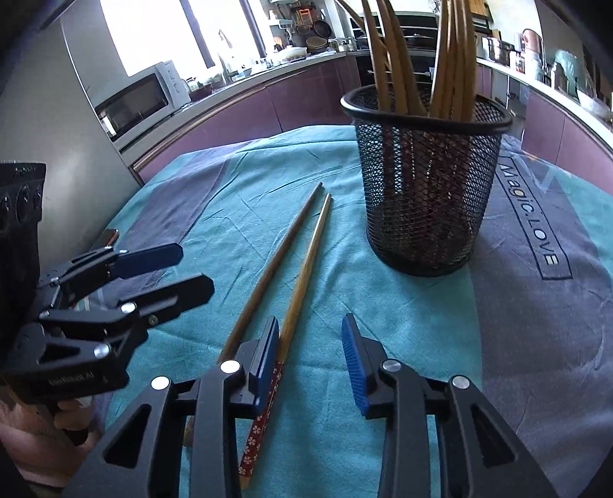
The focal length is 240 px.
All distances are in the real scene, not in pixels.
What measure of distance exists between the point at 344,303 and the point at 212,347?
8.7cm

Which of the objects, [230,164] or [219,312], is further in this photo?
[230,164]

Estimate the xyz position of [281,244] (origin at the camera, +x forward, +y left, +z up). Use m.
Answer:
(0.170, 0.019, 0.015)

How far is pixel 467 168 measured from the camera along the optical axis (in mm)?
74

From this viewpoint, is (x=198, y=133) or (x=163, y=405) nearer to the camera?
(x=163, y=405)

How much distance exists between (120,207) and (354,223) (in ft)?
1.688

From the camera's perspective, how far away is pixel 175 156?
571mm

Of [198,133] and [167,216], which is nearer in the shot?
[167,216]

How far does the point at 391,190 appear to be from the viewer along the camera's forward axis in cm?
10.2

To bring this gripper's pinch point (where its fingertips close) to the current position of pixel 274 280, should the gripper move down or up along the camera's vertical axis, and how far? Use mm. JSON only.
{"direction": "up", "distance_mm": 27}

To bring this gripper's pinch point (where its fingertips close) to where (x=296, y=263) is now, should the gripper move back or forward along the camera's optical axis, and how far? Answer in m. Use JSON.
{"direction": "forward", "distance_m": 0.033}

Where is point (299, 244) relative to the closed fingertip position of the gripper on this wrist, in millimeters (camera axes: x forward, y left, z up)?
(43, 7, 52)

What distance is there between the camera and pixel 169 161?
1.825 feet

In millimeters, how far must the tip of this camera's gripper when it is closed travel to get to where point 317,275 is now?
38

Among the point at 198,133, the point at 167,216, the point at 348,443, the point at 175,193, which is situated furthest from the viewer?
the point at 198,133

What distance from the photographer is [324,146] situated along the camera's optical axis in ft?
0.803

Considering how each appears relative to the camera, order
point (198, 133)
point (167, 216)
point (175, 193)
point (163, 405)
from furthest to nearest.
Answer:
point (198, 133) > point (175, 193) > point (167, 216) > point (163, 405)

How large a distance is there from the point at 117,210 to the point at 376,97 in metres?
0.541

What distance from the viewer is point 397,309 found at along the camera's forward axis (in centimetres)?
12.3

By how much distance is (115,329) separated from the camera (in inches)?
2.81

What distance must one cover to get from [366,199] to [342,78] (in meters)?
2.107

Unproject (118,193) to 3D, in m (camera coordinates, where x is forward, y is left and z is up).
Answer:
(0.380, 0.422, 0.160)

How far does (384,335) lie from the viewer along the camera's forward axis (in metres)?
0.116

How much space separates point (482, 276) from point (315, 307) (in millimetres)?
108

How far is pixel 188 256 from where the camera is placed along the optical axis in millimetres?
198

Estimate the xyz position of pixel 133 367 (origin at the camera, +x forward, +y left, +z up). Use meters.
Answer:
(0.137, 0.139, -0.081)

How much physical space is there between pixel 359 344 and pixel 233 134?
0.892m
